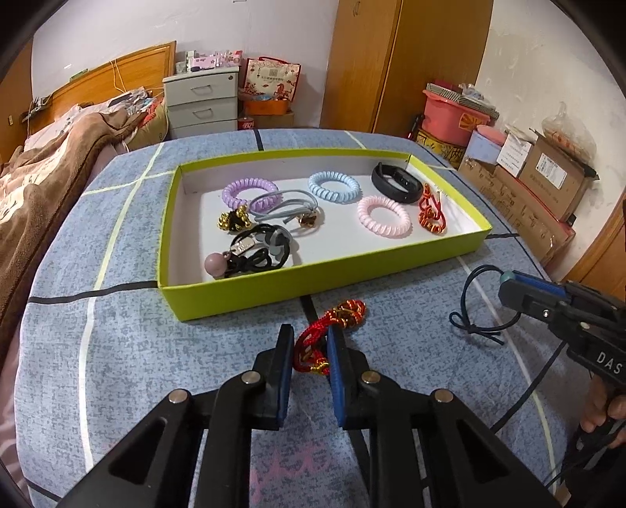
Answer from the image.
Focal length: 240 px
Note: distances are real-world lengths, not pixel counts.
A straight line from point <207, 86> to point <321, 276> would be 1272 mm long.
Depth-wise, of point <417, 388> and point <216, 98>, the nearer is point <417, 388>.
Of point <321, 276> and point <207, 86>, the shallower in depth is point <321, 276>.
